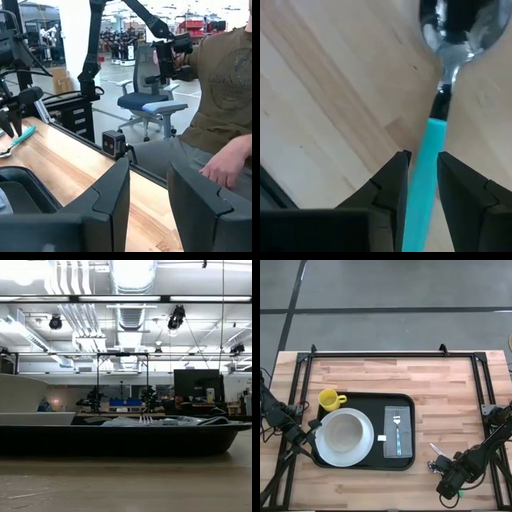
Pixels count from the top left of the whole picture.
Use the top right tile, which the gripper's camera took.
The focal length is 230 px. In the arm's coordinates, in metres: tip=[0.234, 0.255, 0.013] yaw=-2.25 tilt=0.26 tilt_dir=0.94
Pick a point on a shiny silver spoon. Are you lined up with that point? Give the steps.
Shiny silver spoon: at (451, 66)
Where the gripper would land: (431, 151)
Gap right in the picture ≈ 0.007 m
Gap up in the picture ≈ 0.044 m
Picture right, in the arm's axes = (cos(yaw), sin(yaw)) = (cos(-2.25), sin(-2.25)) = (-0.628, -0.778)
Picture up, in the arm's axes = (-sin(yaw), cos(yaw)) = (0.778, -0.628)
Move = gap right × picture right + gap up × picture up = 0.007 × (-0.628, -0.778) + 0.044 × (0.778, -0.628) = (0.030, -0.033) m
New position = tip + move = (0.234, 0.255) + (0.030, -0.033) = (0.264, 0.222) m
Length of the move = √(0.030² + (-0.033)²) = 0.045 m
Lined up (within 0.02 m)? 0.045 ≥ 0.02, so no
